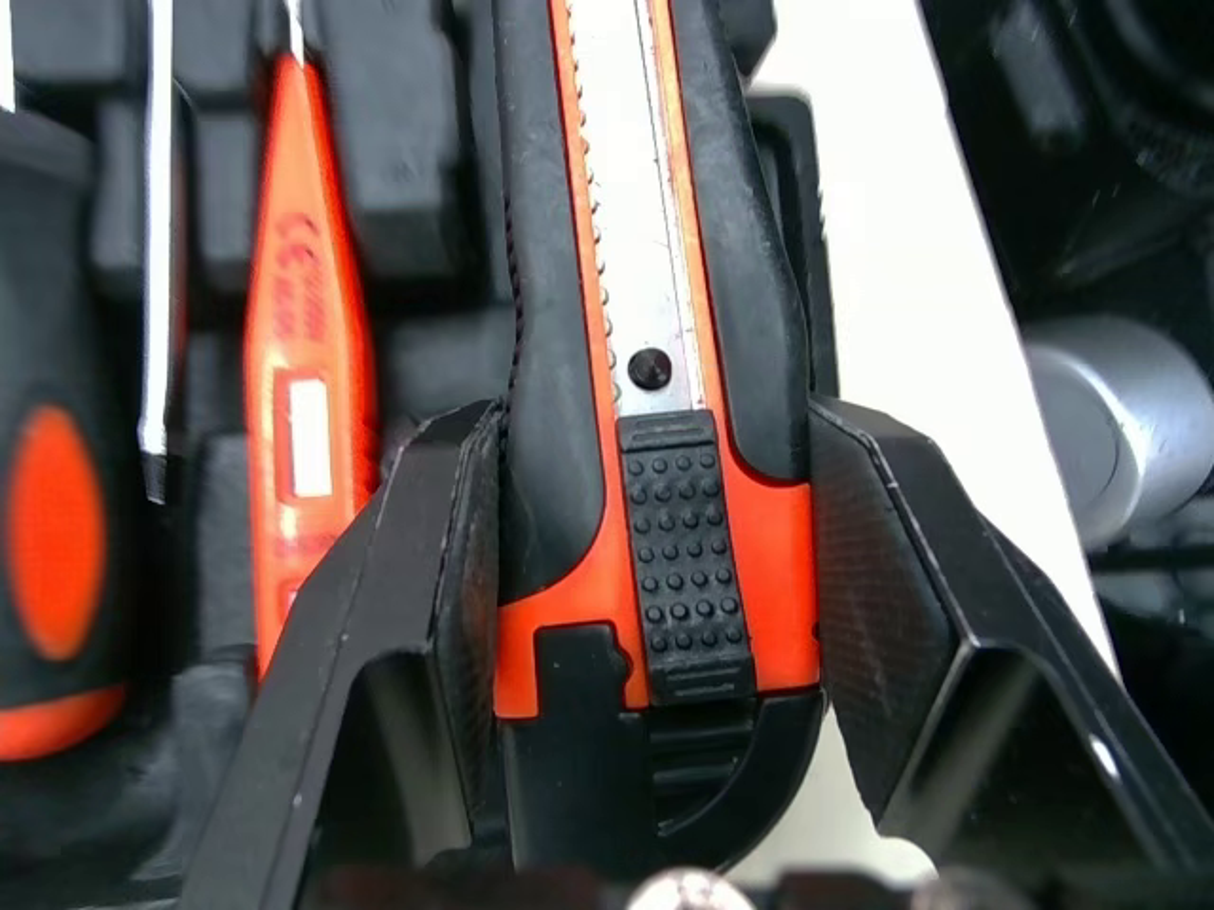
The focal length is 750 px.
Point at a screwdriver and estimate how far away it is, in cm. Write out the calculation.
Pixel: (310, 380)
Edge pixels: (245, 338), (366, 333)
Apparent span = √((366 − 245)² + (338 − 333)²) = 121 px
Physical span ≈ 1.7 cm
Distance = focal length × physical span ÷ apparent span = 750 × 1.7 ÷ 121 = 10.5 cm
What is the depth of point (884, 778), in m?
0.071
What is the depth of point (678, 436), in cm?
9.3
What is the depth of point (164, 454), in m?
0.108
